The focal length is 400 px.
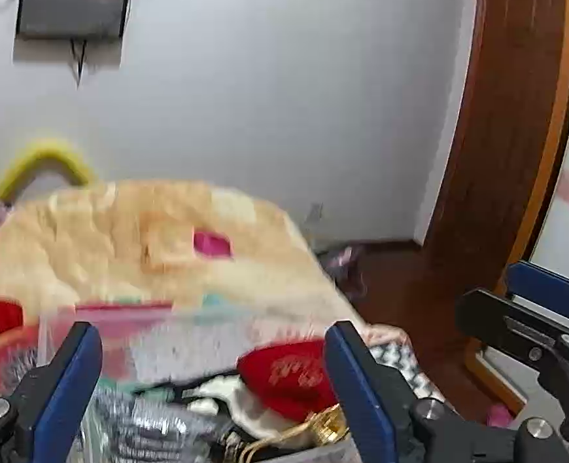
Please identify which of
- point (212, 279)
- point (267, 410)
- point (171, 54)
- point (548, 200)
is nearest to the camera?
point (267, 410)

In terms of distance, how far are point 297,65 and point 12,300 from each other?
4.944ft

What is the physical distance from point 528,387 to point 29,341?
1575 millimetres

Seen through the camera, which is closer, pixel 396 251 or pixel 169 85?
pixel 169 85

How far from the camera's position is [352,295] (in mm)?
1821

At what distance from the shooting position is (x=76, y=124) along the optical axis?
133.7cm

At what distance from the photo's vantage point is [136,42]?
4.322ft

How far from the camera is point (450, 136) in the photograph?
2274 millimetres

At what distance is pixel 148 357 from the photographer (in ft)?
1.057

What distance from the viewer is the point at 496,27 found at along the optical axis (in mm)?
1858

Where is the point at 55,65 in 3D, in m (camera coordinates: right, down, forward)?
(-0.812, -0.613, 1.204)

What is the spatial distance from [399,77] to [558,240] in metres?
1.208

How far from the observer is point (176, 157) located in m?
1.596

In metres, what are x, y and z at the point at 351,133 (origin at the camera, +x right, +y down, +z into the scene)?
(0.346, -0.484, 1.971)

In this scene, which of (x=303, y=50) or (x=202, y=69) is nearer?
(x=202, y=69)

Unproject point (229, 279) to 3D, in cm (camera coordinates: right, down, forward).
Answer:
(-9.7, 8.6, 70.6)

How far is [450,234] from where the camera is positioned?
231.3cm

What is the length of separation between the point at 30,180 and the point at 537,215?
187.1 centimetres

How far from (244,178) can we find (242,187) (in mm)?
45

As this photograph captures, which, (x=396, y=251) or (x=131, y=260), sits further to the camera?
(x=396, y=251)

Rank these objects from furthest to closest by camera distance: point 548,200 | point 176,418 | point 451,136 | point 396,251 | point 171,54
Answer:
point 396,251 > point 451,136 > point 171,54 > point 548,200 > point 176,418

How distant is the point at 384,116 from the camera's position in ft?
6.654

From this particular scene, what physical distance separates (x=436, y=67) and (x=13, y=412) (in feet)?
7.963
